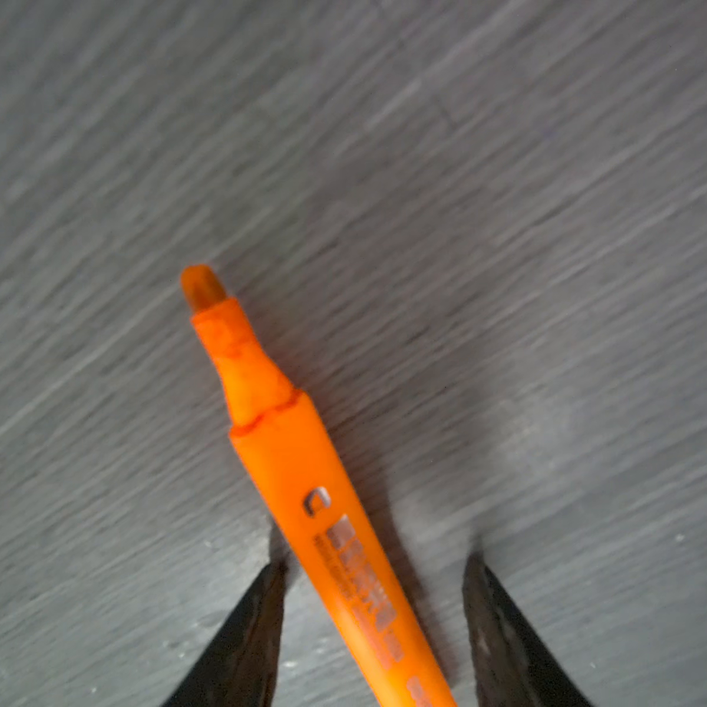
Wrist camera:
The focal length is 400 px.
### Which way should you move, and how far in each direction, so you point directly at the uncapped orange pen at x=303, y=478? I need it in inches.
left by 0.5 / up by 1.5

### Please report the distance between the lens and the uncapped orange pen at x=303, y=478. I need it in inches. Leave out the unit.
2.7

